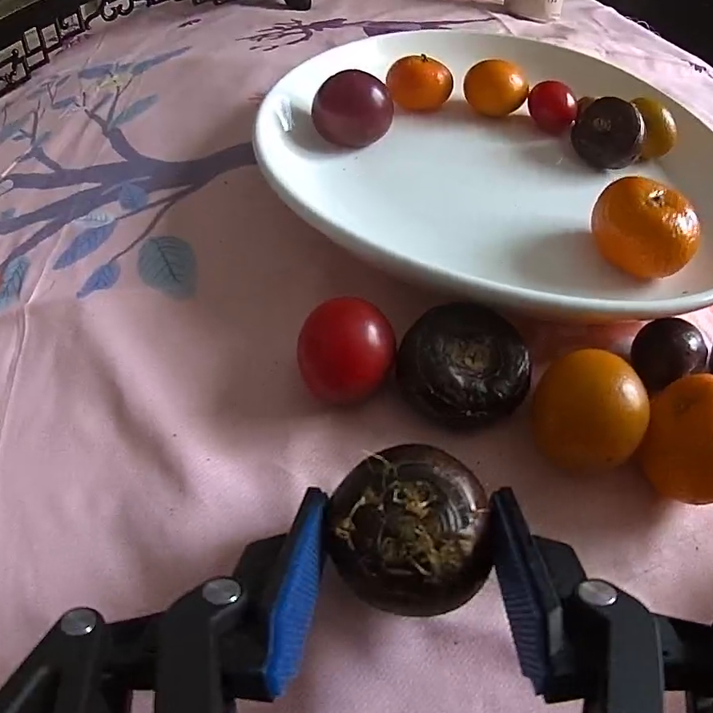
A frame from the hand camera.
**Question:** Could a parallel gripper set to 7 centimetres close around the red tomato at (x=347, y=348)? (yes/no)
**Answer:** Yes

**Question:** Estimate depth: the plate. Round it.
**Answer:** I'd say 21 centimetres.

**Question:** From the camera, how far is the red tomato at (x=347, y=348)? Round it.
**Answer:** 14 centimetres.

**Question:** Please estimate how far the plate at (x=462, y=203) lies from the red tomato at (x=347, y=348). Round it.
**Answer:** approx 10 centimetres

